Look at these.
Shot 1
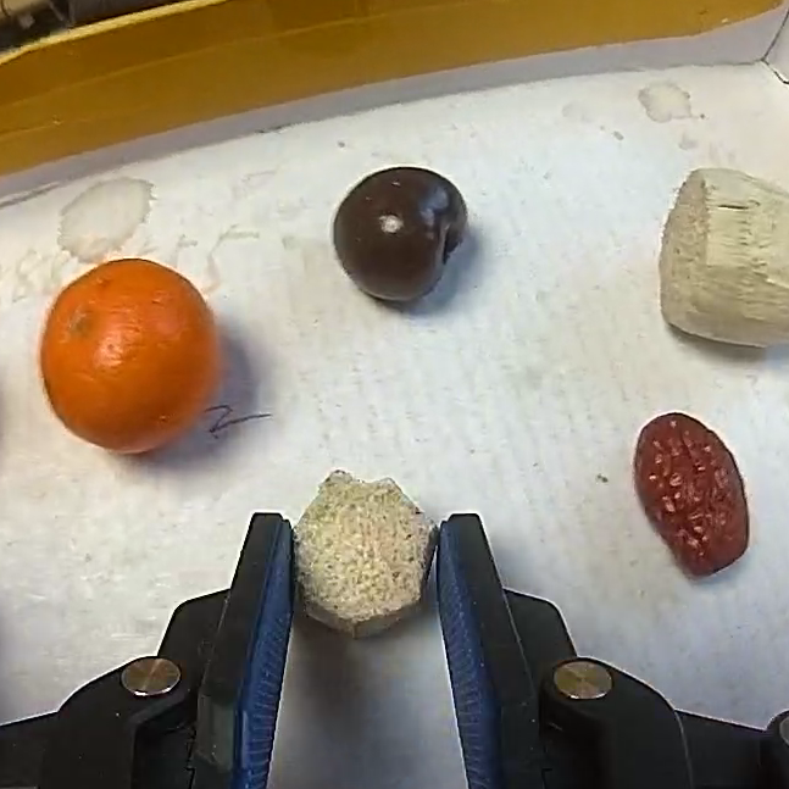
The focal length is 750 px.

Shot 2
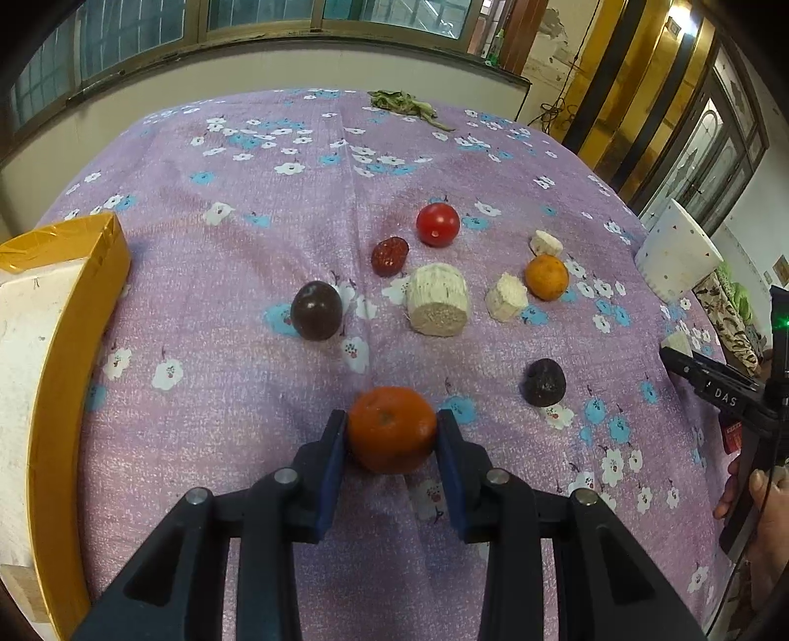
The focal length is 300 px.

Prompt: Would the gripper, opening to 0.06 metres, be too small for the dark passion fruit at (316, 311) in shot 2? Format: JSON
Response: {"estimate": false}

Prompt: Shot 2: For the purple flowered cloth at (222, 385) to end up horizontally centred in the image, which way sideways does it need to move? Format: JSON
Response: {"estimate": "right"}

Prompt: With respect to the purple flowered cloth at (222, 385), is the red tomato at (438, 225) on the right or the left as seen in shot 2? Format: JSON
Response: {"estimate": "right"}

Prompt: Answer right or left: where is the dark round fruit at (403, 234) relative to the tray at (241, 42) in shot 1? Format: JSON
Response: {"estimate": "right"}

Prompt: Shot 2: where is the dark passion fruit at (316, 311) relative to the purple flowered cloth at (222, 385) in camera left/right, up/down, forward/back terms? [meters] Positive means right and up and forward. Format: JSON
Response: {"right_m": 0.044, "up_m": 0.034, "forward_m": 0.011}

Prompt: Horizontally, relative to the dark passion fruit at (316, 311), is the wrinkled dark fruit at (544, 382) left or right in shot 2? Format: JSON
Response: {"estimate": "right"}

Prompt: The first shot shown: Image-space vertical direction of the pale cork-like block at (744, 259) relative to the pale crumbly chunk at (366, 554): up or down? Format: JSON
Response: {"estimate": "up"}

